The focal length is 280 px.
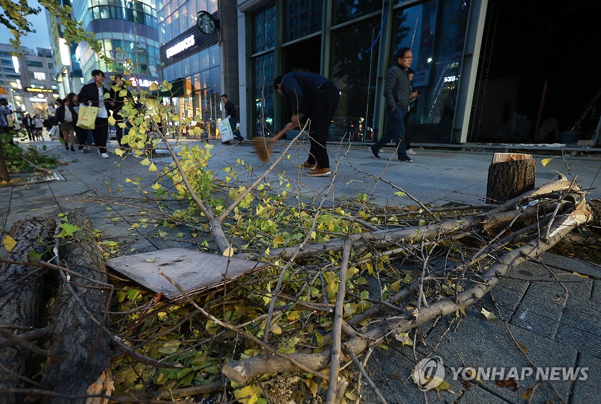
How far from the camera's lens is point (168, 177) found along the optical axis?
327 centimetres

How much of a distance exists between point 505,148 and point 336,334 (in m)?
7.78

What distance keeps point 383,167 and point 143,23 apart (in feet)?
140

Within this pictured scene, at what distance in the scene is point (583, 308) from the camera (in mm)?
1379

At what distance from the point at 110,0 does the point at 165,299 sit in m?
45.4

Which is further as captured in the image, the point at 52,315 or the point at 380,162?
the point at 380,162

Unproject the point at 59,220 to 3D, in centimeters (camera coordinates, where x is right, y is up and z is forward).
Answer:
(-208, -16, 246)

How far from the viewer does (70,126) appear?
995 centimetres

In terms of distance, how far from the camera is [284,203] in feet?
10.4

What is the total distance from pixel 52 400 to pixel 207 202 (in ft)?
6.98

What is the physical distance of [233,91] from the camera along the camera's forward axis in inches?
606

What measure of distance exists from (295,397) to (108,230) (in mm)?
2277

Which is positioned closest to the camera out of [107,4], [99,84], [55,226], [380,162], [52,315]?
[52,315]

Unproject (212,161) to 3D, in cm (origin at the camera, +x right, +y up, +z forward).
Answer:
(-207, 95, 671)

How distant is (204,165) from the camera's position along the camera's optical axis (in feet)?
10.2

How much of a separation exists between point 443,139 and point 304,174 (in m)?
5.05

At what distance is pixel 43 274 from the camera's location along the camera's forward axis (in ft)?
4.91

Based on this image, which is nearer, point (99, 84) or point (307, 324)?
point (307, 324)

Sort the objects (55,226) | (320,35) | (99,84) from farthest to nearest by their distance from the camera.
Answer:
(320,35) → (99,84) → (55,226)

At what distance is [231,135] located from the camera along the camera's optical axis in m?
10.3

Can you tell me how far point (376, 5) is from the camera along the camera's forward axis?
832 cm

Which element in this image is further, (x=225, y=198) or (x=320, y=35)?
(x=320, y=35)

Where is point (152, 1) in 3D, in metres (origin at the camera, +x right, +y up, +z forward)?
(-18.38, 24.91, 35.31)
